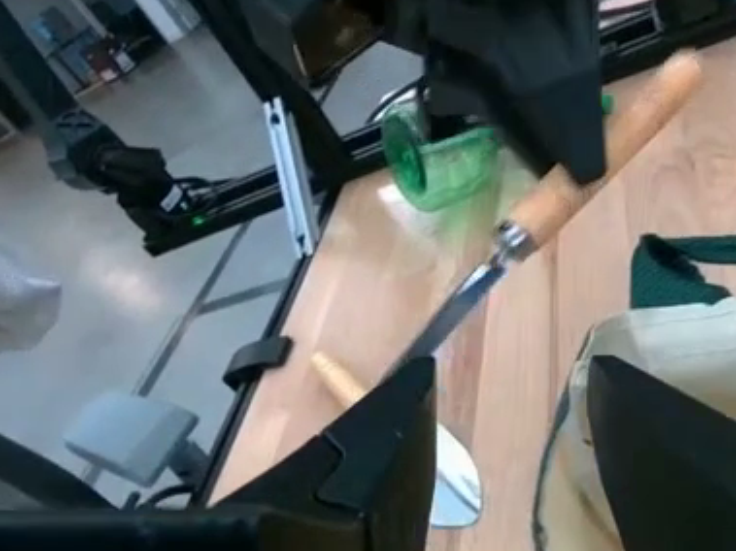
* **fingertip distance (the pale wooden handle at (556,198)):** 0.113 m
